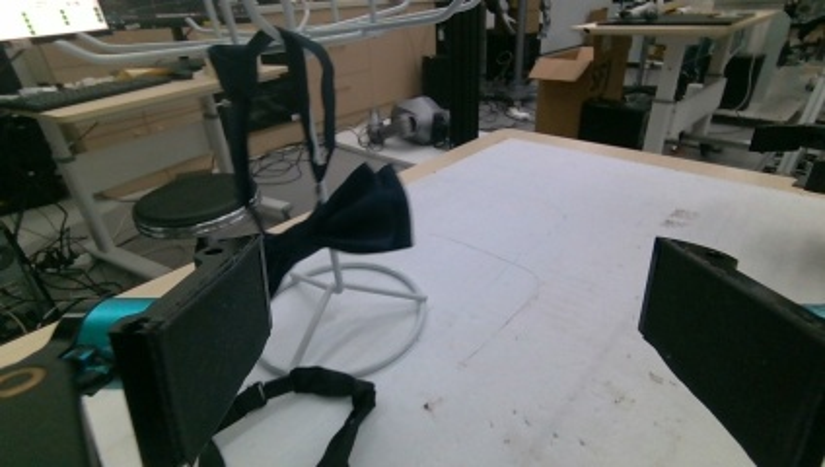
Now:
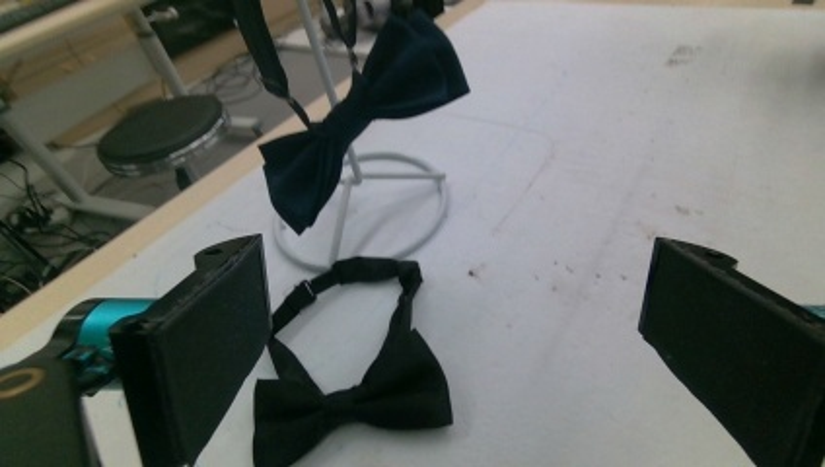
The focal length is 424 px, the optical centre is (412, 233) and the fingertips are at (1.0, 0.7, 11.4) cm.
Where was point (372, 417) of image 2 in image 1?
out of view
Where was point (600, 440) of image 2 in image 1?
out of view
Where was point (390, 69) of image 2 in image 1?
[349, 207]
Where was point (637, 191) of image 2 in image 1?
[612, 349]
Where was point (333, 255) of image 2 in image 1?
[296, 361]
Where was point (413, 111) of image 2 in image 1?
[360, 250]
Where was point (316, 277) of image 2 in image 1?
[272, 380]
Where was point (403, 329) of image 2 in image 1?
[339, 456]
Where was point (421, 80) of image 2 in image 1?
[372, 225]
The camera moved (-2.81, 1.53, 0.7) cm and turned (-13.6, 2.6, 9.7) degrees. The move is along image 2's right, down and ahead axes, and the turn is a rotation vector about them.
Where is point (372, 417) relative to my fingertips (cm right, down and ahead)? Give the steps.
Match in image 1: out of view, so can't triangulate
Depth ≈ 20.0 cm
Right of the camera = (x - centre x) × depth / focal length = (372 - 412) × 20.0 / 424 = -1.9 cm
Down from the camera = (y - centre y) × depth / focal length = (417 - 233) × 20.0 / 424 = 8.7 cm
From the fingertips = (right, down, depth) - fingertips = (-1.9, 8.7, 20.0) - (1.0, 0.7, 11.4) = (-2.9, 8.0, 8.6) cm
Would the fingertips close on that exact spot? no
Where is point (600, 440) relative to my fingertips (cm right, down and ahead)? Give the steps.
Match in image 1: out of view, so can't triangulate
Depth ≈ 18.7 cm
Right of the camera = (x - centre x) × depth / focal length = (600 - 412) × 18.7 / 424 = 8.3 cm
Down from the camera = (y - centre y) × depth / focal length = (440 - 233) × 18.7 / 424 = 9.1 cm
From the fingertips = (right, down, depth) - fingertips = (8.3, 9.1, 18.7) - (1.0, 0.7, 11.4) = (7.3, 8.4, 7.3) cm
Would the fingertips close on that exact spot? no
